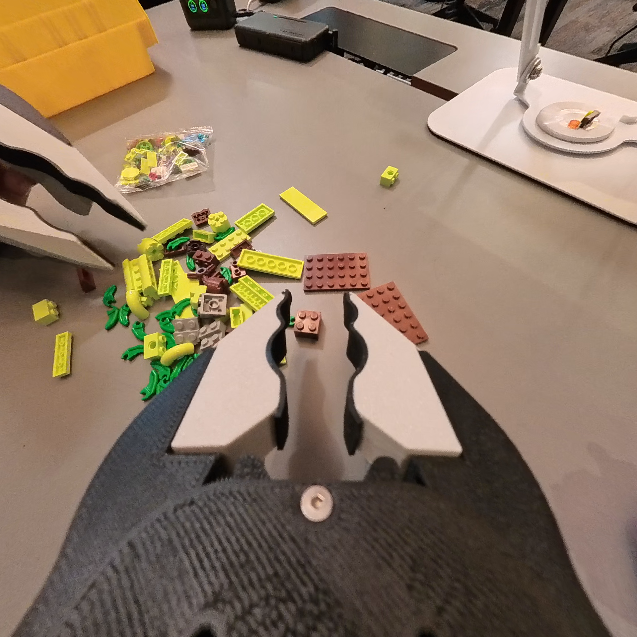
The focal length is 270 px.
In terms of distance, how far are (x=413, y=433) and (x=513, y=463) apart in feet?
0.071

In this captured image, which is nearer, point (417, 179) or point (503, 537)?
point (503, 537)

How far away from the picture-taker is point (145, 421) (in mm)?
69

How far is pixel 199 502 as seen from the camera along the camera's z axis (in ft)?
0.163

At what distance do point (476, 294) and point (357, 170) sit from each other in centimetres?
16.0

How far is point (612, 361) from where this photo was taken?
0.523 ft

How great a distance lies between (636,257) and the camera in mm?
191

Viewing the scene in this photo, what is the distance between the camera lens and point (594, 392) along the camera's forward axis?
0.153 meters

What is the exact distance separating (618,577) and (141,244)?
32.9 centimetres

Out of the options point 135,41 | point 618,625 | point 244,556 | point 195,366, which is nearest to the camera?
point 244,556

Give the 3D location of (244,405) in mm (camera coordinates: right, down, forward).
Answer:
(-20, 24, 73)

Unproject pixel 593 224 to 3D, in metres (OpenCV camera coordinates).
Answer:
(0.212, -0.073, 0.207)

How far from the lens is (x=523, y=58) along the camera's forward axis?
0.826 feet

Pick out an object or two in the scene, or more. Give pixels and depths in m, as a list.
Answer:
- small brown brick [308,324]: 0.176 m
- angled plate [392,312]: 0.181 m

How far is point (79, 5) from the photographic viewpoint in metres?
0.289

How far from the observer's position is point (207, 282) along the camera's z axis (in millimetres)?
186

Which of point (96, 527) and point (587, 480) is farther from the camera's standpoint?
point (587, 480)

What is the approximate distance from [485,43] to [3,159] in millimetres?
529
